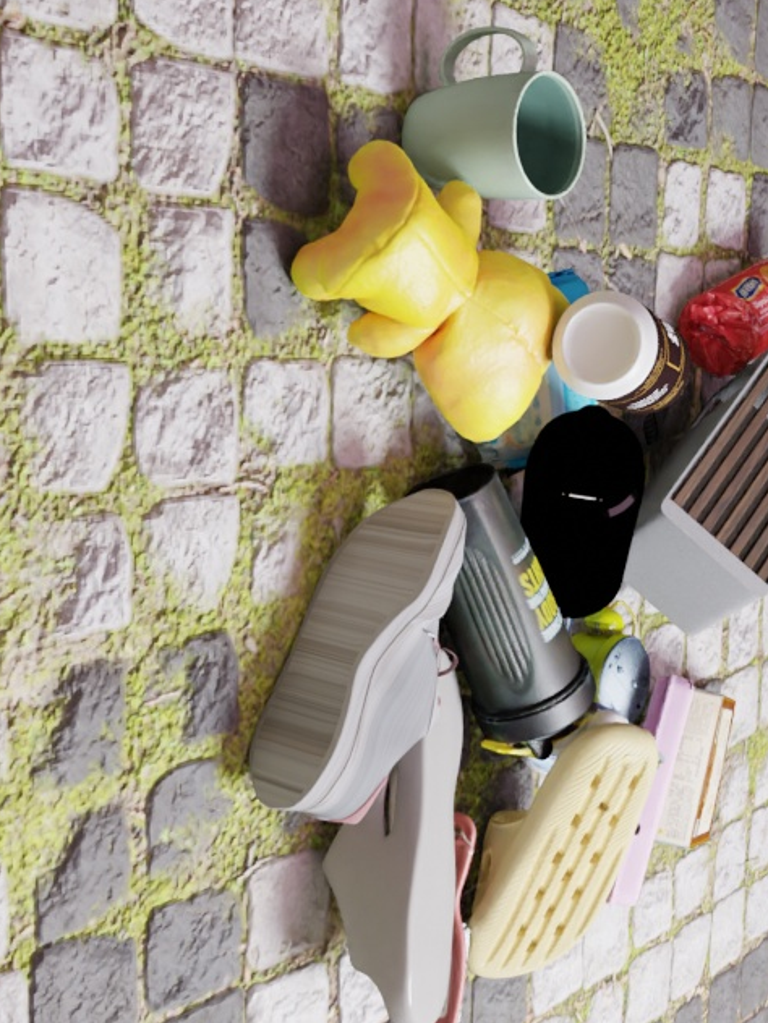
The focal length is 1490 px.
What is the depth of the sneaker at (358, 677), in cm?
99.0
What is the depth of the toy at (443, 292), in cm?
96.4
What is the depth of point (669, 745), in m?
1.28
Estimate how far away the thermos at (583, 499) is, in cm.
109.0
